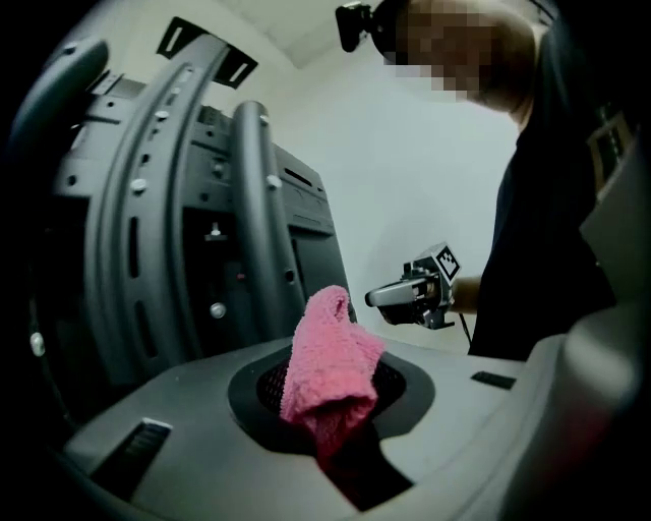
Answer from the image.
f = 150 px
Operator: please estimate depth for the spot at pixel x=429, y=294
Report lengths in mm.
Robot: 252 mm.
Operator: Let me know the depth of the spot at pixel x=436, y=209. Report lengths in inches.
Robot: 20.1 in.
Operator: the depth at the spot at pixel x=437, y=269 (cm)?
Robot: 25.5 cm.
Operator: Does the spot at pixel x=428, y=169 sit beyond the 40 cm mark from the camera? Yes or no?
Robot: Yes.
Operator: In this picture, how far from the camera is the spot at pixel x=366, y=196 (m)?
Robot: 0.628 m.
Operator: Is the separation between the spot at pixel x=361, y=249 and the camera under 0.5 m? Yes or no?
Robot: No.
